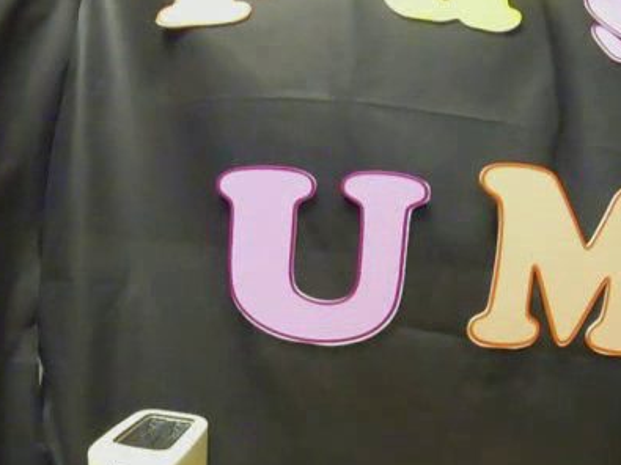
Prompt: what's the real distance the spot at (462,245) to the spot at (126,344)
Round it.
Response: 57 cm or so.

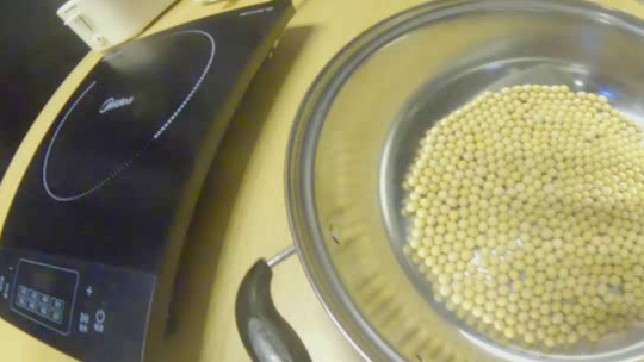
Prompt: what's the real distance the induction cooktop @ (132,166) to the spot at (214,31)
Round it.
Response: 16 cm or so.

